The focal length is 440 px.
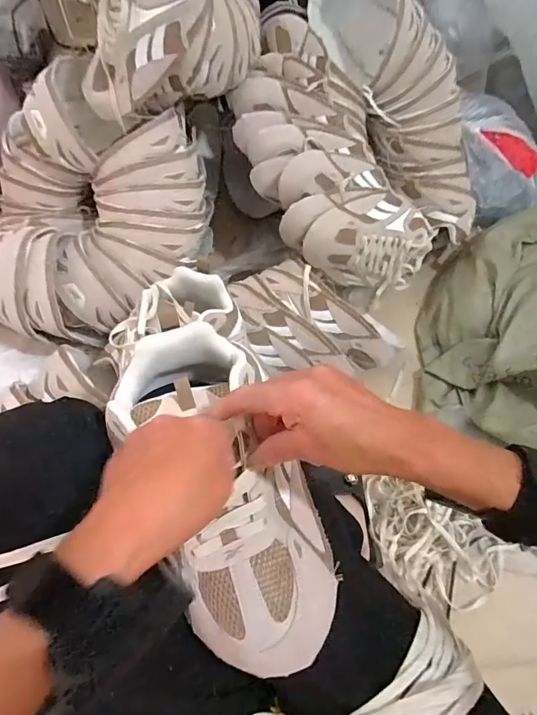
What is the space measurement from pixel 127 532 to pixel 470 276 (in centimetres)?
71.6

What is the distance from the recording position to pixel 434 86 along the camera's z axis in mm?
728

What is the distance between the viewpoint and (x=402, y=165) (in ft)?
2.454

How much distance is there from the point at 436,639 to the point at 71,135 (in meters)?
0.751

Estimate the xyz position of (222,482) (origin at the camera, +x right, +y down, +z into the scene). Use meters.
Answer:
(-0.026, 0.072, 0.249)

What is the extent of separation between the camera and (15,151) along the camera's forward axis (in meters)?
0.708

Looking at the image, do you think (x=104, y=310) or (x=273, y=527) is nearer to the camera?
(x=273, y=527)

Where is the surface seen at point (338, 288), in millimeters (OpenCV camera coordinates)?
(129, -124, 797)

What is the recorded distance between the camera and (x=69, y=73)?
70.6 centimetres

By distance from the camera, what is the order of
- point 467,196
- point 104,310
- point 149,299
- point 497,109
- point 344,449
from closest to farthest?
point 344,449 → point 149,299 → point 104,310 → point 467,196 → point 497,109

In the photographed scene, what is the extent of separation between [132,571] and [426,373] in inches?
24.83

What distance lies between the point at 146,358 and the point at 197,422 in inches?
4.22

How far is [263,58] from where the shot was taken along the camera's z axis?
75.3 cm

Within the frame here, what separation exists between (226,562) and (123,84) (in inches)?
24.30

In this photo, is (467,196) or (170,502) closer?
(170,502)

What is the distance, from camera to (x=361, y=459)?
0.259 meters

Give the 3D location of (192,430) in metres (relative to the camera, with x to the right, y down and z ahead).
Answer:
(-0.043, 0.042, 0.251)

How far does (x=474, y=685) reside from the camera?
28.8 centimetres

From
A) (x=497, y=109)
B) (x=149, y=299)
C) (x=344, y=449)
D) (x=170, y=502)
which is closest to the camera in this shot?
(x=170, y=502)

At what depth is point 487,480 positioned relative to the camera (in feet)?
0.811

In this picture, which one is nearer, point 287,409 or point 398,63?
point 287,409

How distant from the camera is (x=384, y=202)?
0.694 meters

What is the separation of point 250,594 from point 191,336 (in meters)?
0.192
